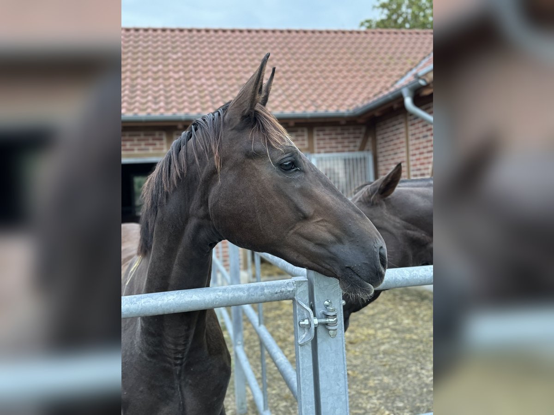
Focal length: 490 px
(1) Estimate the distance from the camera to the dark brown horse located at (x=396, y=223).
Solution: Around 1.77 metres
